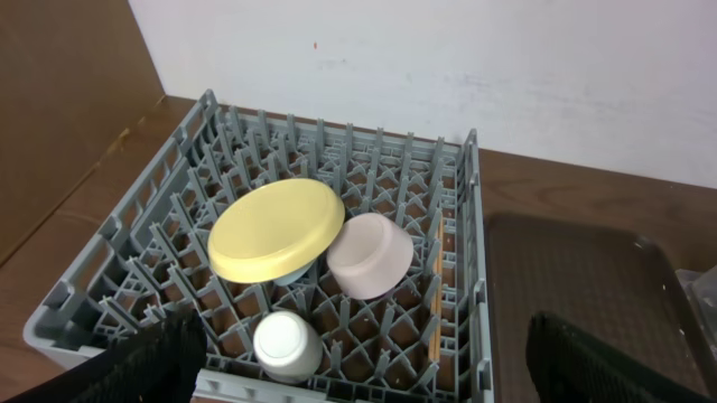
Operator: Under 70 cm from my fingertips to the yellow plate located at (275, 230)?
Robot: yes
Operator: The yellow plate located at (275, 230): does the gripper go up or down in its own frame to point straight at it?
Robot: down
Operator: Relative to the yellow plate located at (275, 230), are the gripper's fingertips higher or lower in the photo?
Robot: lower
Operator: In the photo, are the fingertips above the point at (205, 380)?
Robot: yes
